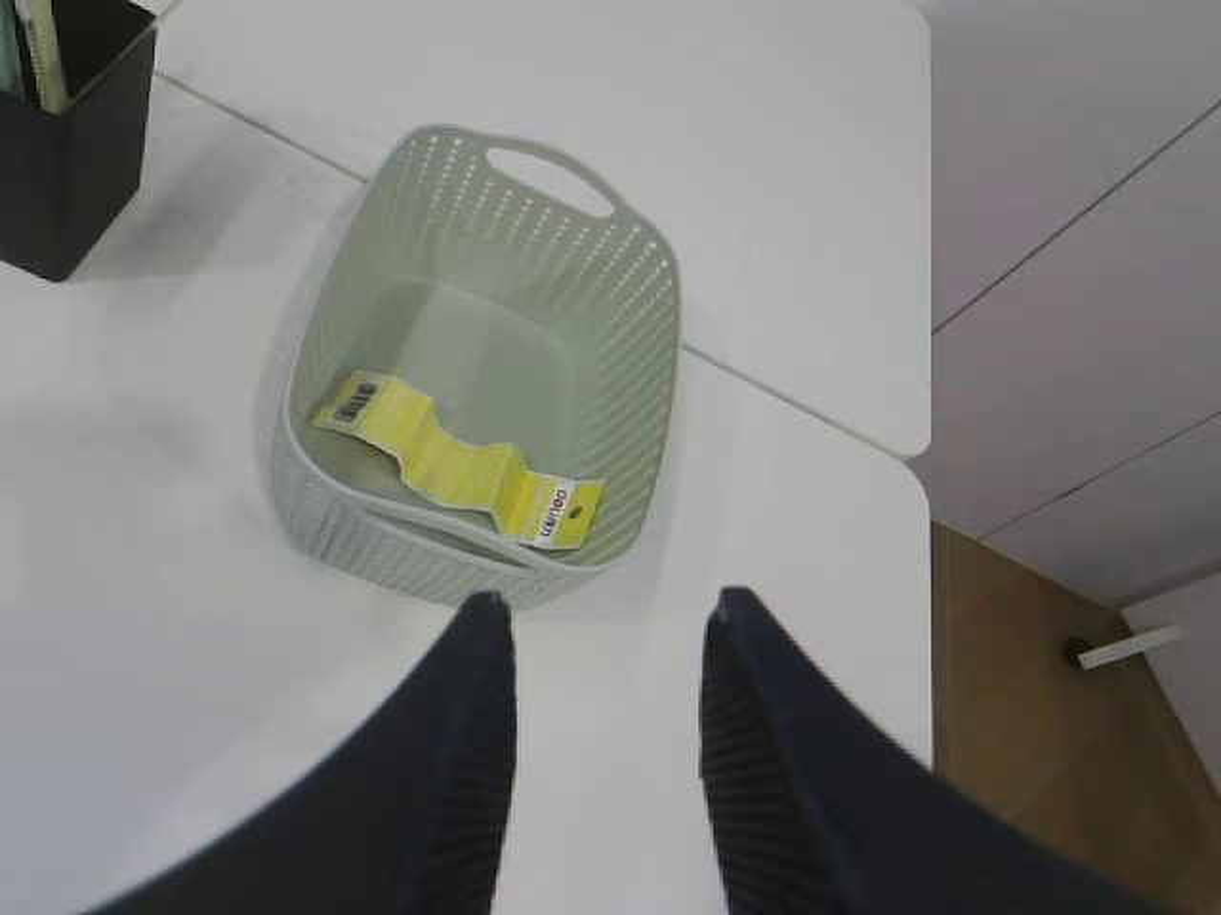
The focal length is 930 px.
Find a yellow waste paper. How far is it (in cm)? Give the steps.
Position in the image: (540, 509)
Edge pixels: (336, 398), (588, 529)
Size in pixels = √((588 − 336)² + (529 − 398)²) = 284 px
True size ≈ 13.1 cm
Distance from the camera = focal length × true size ÷ size in pixels = 930 × 13.1 ÷ 284 = 42.9 cm
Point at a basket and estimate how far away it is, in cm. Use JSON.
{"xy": [523, 305], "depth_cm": 51.5}
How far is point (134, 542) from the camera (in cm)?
37.2
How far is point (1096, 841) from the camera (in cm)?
145.0
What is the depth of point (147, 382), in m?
0.409
